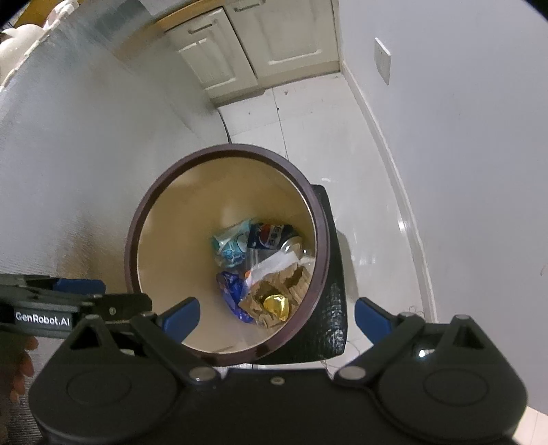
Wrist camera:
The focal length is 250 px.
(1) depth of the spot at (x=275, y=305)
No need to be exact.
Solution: 40 centimeters
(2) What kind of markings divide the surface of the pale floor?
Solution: Thin, straight tile joint lines
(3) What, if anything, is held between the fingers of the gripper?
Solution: Nothing; the gripper is empty
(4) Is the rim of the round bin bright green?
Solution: No, the rim of the round bin is dark brown.
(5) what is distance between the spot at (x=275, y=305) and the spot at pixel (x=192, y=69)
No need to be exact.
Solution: 88 centimeters
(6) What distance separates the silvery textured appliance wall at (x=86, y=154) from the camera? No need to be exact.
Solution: 29 centimeters
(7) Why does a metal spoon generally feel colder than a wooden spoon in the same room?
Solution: Metal conducts heat away from the skin more quickly than wood does.
